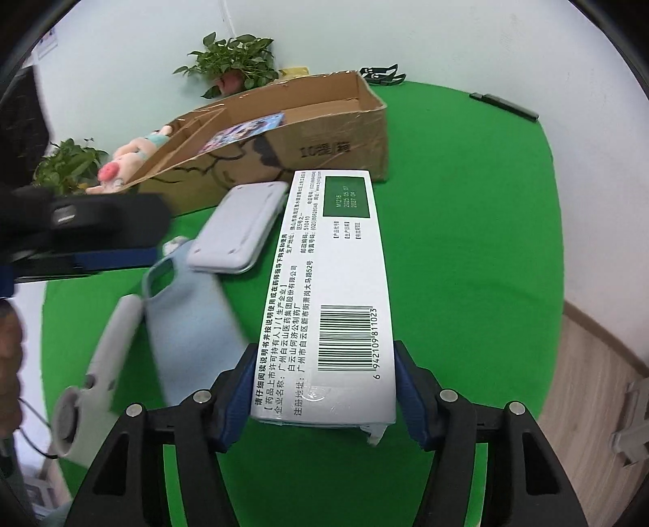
Question: how far is the plush toy at (134, 154) from pixel (430, 354) in real life
Answer: 0.465 m

Question: how far is pixel (468, 380) from the phone case at (187, 320) in real life
Answer: 0.202 m

Question: how far is pixel (482, 361) from the green cloth at (467, 243) in real life
Answer: 0.104 m

Question: how far is the cardboard box at (325, 138) from the long white medicine box at (329, 292) in real life
Answer: 0.167 m

Question: how far is pixel (272, 187) from pixel (240, 308) in real life
Answer: 0.123 m

